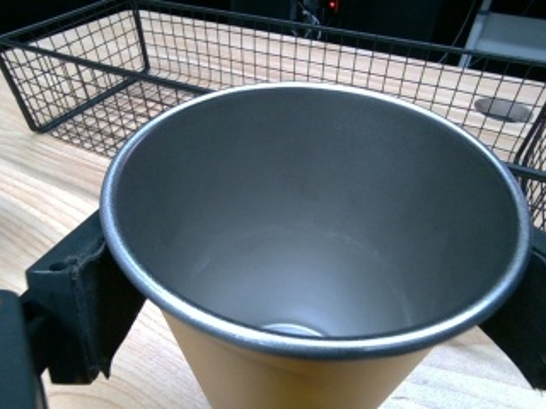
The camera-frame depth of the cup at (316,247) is 118 millimetres.
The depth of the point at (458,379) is 163 millimetres.
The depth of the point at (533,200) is 249 millimetres.
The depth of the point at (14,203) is 247 millimetres.
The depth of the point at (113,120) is 327 millimetres.
